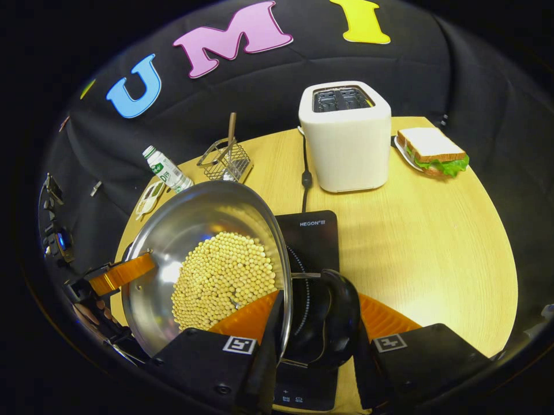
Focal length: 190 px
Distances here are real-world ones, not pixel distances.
Q: What distance is there between the spot at pixel (249, 149) and the spot at pixel (266, 274)?
A: Roughly 46.9 cm.
Q: Is the spot at pixel (265, 257) nearer the camera than the spot at pixel (269, 100), or is it the reverse?
A: It's the spot at pixel (265, 257).
Q: From the camera, how far is the spot at pixel (199, 125)?
A: The depth is 67.3 cm.
Q: 30 cm: is the spot at pixel (249, 149) farther than that from the camera?
A: Yes
Q: How far apart are the spot at pixel (405, 173) and the spot at pixel (199, 125) in real space, point to point?
A: Around 76.5 cm.
